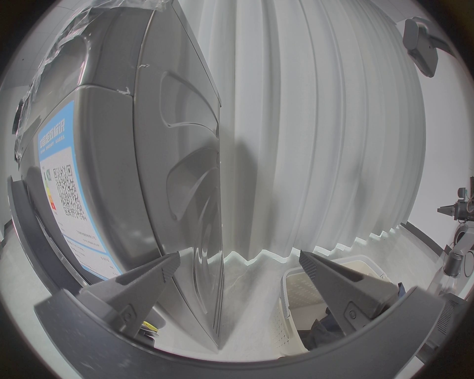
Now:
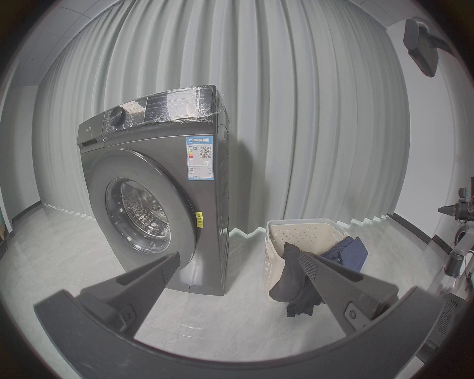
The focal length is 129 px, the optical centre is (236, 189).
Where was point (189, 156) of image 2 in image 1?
[51, 201]
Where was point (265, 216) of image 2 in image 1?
[271, 236]
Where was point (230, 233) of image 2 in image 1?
[226, 259]
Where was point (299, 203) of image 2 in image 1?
[316, 221]
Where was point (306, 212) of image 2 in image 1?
[324, 230]
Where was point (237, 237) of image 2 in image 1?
[236, 265]
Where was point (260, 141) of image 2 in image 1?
[269, 137]
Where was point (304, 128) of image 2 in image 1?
[327, 121]
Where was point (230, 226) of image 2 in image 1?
[226, 251]
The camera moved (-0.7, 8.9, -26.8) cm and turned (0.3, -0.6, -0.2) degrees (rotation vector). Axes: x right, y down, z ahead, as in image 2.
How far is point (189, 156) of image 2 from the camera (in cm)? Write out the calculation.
Match in image 1: (51, 201)
Lens distortion: too large to triangulate
Depth by eye ≈ 30.2 cm
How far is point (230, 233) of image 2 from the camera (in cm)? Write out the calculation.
Match in image 1: (226, 259)
Lens distortion: too large to triangulate
Depth by eye ≈ 102.0 cm
